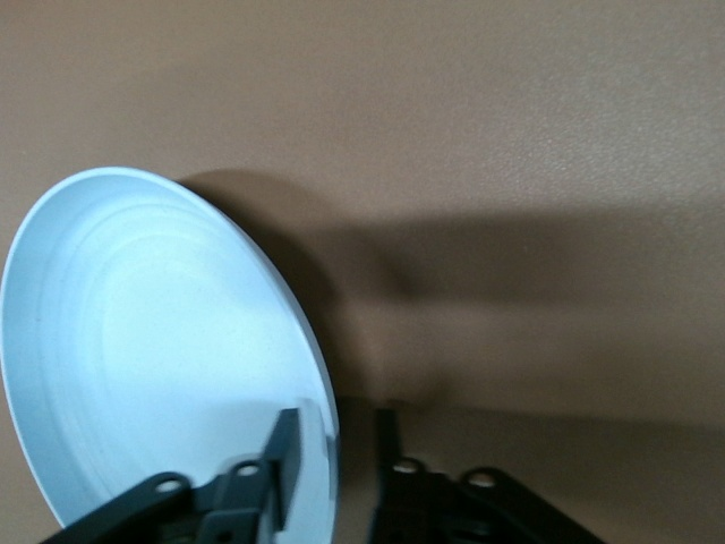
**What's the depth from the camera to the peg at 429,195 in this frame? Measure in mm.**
not in this picture

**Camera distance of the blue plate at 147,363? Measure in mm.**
around 212 mm

